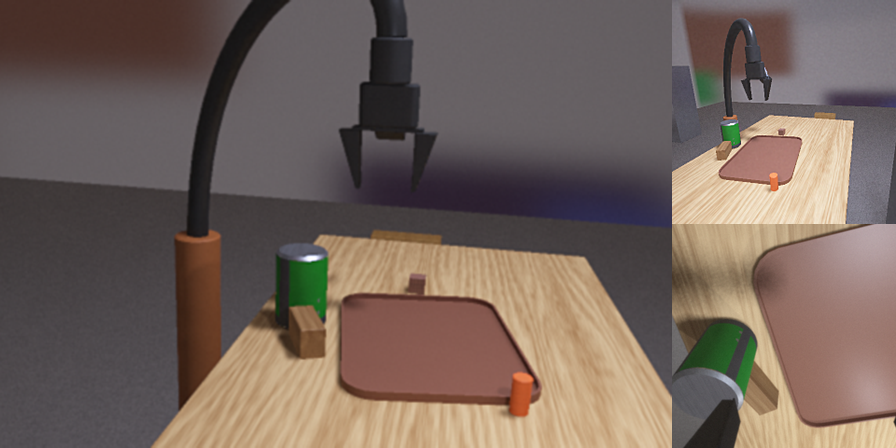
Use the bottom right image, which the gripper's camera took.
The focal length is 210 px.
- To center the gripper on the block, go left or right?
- left
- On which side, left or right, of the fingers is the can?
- left
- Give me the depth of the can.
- 19.7 centimetres
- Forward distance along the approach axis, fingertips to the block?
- 14.6 centimetres
